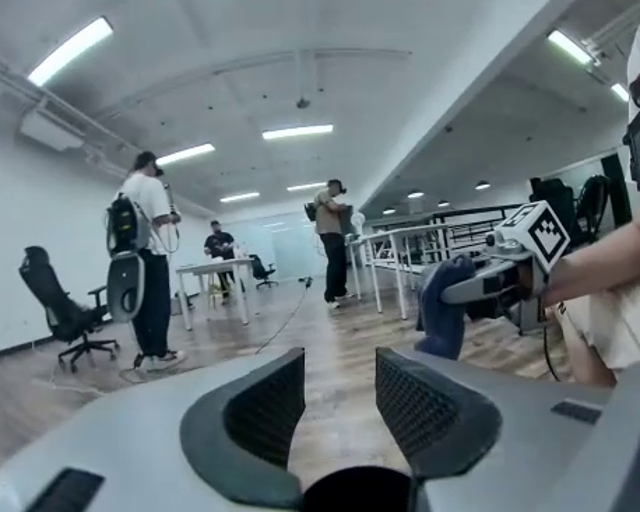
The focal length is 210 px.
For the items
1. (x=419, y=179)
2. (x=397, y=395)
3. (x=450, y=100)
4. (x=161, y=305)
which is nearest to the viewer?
(x=397, y=395)

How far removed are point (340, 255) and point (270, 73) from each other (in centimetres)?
272.3

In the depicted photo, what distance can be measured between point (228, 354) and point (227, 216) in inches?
175.70

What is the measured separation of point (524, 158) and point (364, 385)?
5.428m

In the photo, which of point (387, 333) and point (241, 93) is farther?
point (241, 93)

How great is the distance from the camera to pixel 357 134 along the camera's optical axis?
12.114 feet

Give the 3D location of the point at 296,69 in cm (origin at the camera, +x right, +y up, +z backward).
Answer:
(-36.6, 251.8, -227.5)

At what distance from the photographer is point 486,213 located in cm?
280.0

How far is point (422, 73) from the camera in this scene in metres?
2.123

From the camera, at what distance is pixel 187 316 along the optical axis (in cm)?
242.3

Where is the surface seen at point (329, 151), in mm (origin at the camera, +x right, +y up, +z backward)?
(168, 2215, -4180)

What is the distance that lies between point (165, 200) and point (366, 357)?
1.798 m

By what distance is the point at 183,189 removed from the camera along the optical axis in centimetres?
494.4

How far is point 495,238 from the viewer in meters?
0.245

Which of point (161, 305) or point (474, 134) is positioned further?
point (474, 134)

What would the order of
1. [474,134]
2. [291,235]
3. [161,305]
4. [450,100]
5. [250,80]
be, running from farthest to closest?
1. [291,235]
2. [474,134]
3. [250,80]
4. [450,100]
5. [161,305]

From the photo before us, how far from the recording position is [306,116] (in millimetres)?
3190

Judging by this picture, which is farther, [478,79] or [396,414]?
[478,79]

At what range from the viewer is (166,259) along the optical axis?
1437 millimetres

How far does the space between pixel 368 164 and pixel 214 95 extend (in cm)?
348.4

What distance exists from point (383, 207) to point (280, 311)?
361.0 centimetres

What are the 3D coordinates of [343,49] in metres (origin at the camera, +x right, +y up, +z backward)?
(0.235, 2.628, -1.998)

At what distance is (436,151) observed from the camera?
10.600 feet
